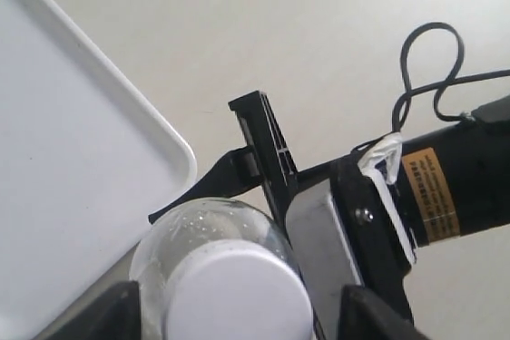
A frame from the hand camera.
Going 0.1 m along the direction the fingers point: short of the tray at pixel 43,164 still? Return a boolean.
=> true
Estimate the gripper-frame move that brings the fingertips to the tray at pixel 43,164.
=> left by 0.146 m, down by 0.021 m, forward by 0.217 m
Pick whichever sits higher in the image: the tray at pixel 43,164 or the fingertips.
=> the tray at pixel 43,164
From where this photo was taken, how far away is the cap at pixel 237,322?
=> approx. 0.117 m
